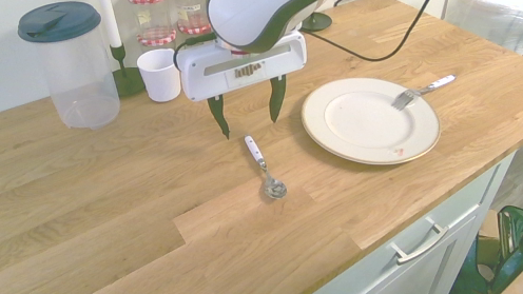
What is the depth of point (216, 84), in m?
0.61
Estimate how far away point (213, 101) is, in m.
0.64
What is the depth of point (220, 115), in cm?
65.8
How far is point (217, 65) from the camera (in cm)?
60.2
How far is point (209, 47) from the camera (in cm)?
59.1
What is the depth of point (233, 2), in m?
0.42
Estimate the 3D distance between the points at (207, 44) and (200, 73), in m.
0.04
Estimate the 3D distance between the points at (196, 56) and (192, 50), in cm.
1.4
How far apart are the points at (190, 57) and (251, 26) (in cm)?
18.1
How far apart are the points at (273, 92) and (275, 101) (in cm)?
2.0
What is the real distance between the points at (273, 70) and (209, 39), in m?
0.12
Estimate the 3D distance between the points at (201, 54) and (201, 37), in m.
0.02
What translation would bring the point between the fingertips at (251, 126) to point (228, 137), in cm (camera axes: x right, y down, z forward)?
-3.7, 1.6, -2.5
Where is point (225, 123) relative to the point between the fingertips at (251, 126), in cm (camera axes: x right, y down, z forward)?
-4.1, -0.8, -4.3
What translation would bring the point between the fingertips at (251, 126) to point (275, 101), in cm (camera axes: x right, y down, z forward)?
4.1, -4.4, -2.1
